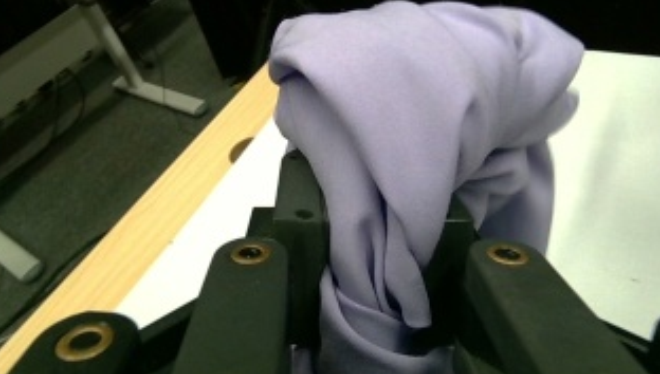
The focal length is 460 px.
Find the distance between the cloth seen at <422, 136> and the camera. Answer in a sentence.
The cloth seen at <422, 136> has a depth from the camera of 8.1 centimeters.
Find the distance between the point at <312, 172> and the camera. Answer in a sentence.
The point at <312, 172> has a depth from the camera of 9.7 centimeters.
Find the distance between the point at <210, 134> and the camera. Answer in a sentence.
The point at <210, 134> has a depth from the camera of 57.5 centimeters.
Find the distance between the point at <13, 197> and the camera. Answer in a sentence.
The point at <13, 197> has a depth from the camera of 154.1 centimeters.
